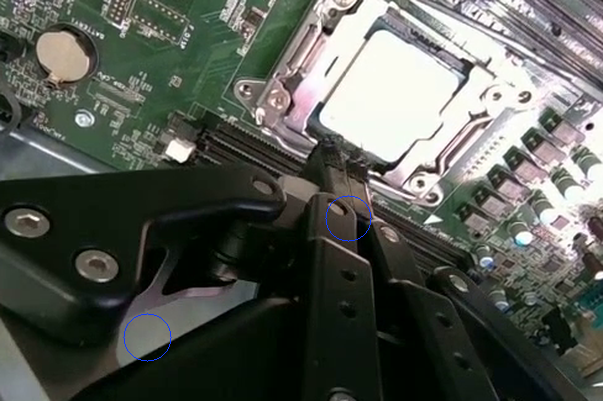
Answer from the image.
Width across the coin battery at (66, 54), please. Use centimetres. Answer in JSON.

{"result_cm": 2.2}

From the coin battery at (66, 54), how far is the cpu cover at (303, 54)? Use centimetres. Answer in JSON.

{"result_cm": 8.9}

